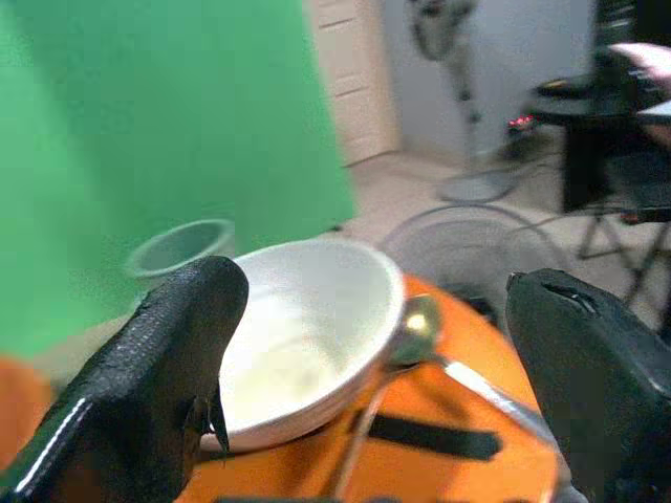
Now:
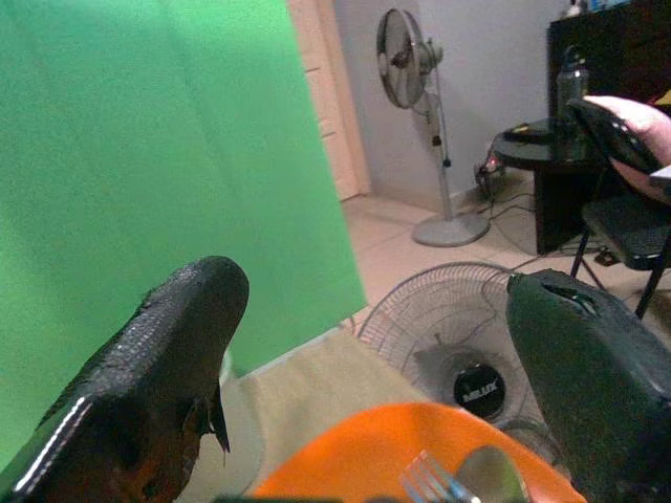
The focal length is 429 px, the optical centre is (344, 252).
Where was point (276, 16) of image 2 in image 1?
out of view
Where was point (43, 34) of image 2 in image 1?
out of view
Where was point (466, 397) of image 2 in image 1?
hidden
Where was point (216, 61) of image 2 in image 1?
out of view
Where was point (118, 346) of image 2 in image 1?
on the gripper
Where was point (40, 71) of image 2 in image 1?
out of view
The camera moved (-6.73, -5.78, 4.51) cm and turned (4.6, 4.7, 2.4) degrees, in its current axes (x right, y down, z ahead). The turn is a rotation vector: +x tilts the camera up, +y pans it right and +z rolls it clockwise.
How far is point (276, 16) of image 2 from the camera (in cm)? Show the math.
Same point in image 1: out of view, so can't triangulate
Depth by eye ≈ 31.6 cm
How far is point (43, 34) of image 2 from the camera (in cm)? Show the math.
Same point in image 1: out of view, so can't triangulate
Depth by eye ≈ 25.3 cm
